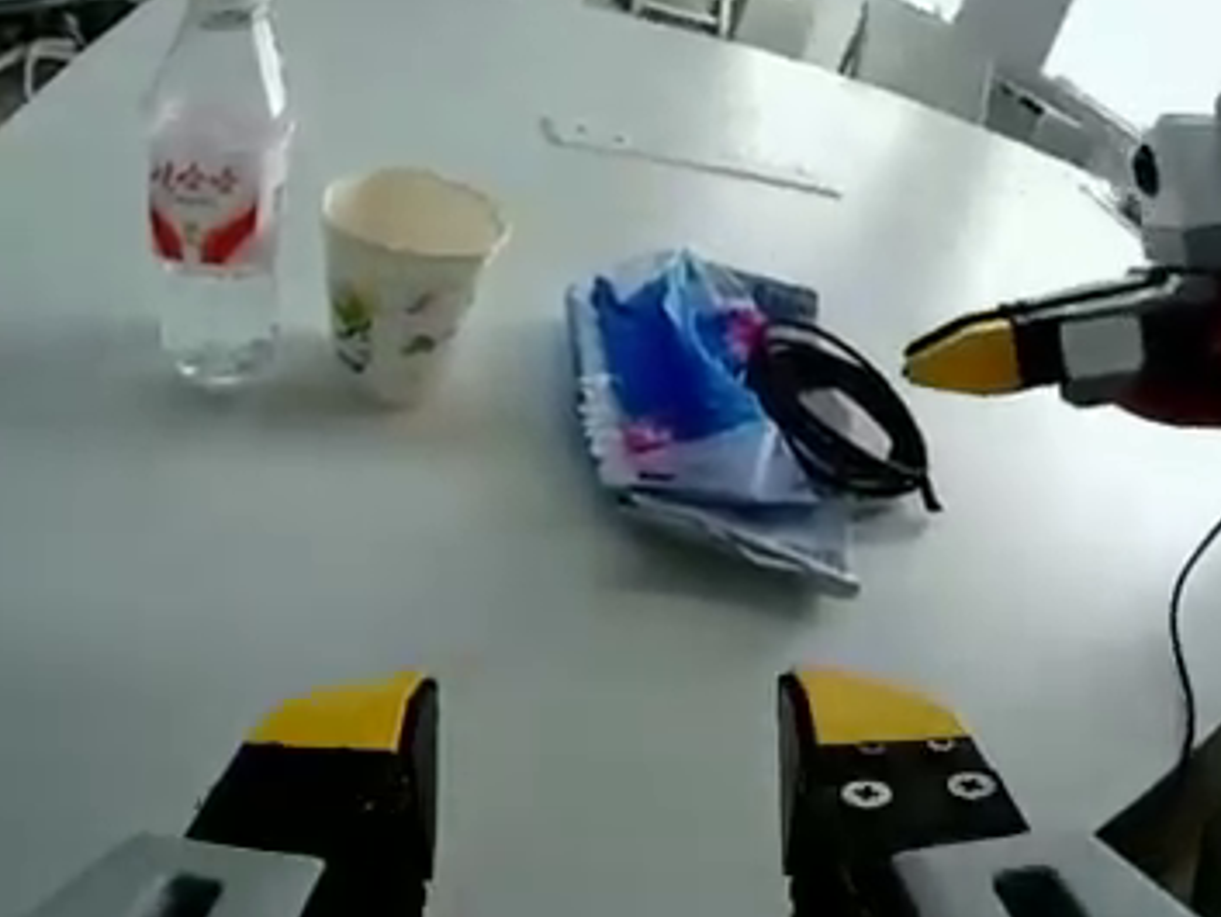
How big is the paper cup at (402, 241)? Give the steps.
Actual size ≈ 8.8 cm
Edges: (344, 364), (435, 173)
Apparent size = √((435 − 344)² + (364 − 173)²) = 212 px
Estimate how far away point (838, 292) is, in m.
0.504
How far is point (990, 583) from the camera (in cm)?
31.0
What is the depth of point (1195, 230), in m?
0.202
